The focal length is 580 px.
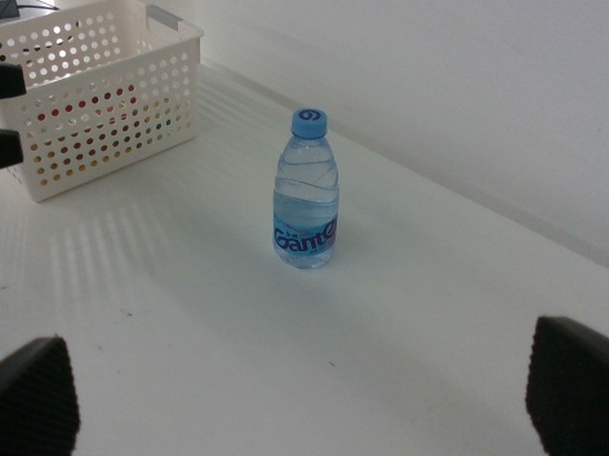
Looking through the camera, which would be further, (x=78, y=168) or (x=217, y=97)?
(x=217, y=97)

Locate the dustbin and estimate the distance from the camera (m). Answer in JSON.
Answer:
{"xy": [89, 101], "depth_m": 0.636}

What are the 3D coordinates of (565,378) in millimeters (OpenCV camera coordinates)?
(46, 27, 106)

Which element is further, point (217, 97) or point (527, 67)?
point (217, 97)

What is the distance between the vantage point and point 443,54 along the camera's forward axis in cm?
70.7

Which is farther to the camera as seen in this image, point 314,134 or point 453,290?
point 453,290

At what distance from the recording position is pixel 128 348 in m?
0.519

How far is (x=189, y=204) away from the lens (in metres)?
0.676

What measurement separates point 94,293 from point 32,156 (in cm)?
17.3

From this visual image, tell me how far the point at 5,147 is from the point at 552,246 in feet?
1.846

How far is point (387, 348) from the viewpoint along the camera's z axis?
54.2cm

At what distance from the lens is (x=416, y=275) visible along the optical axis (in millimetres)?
619

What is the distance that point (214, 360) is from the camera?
516 mm

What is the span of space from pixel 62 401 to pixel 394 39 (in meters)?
0.709

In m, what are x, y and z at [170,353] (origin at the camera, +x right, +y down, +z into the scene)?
(-0.119, 0.112, 0.518)

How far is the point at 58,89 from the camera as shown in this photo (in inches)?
23.51

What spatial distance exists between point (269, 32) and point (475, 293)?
53.0cm

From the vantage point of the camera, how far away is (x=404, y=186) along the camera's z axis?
0.731 m
